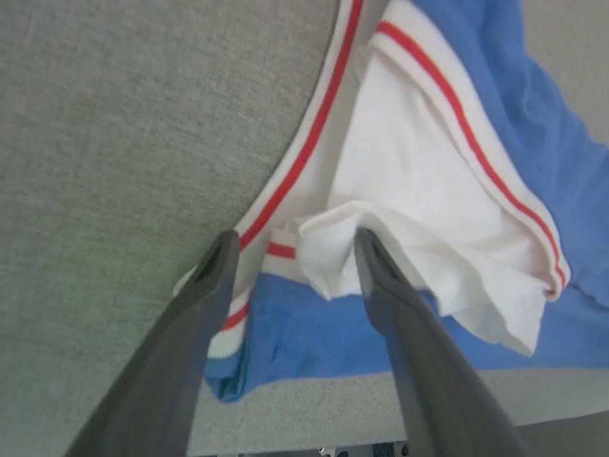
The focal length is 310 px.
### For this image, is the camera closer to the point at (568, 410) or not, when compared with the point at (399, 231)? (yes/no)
No

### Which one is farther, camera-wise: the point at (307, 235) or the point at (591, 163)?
The point at (591, 163) is more distant.

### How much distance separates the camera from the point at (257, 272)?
I'd say 11 centimeters.

